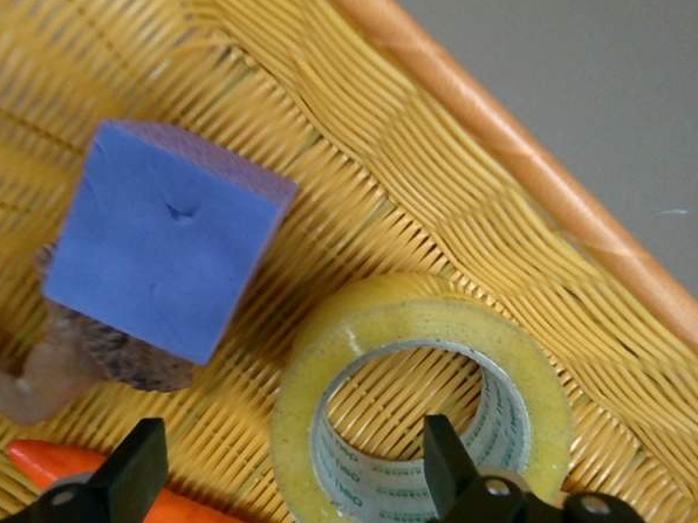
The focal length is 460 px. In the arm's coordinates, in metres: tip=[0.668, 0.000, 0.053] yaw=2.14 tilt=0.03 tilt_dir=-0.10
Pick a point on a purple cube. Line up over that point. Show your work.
Purple cube: pixel (166, 241)
Where the gripper would land: (296, 418)
Gap right in the picture ~ -0.039 m
Gap up in the picture ~ 0.068 m
Picture right, in the arm's axes = (cos(yaw), sin(yaw)) = (cos(2.14), sin(2.14)) = (-0.539, 0.842)
Picture up, in the arm's axes = (-sin(yaw), cos(yaw)) = (-0.842, -0.539)
Move = gap right * picture right + gap up * picture up = -0.039 * (-0.539, 0.842) + 0.068 * (-0.842, -0.539) = (-0.036, -0.069) m
New position = tip + move = (0.668, 0.000) + (-0.036, -0.069) = (0.632, -0.069) m
Length of the move = sqrt((-0.036)**2 + (-0.069)**2) = 0.078 m
Lined up to begin with (within 0.02 m)? 0.078 >= 0.02, so no
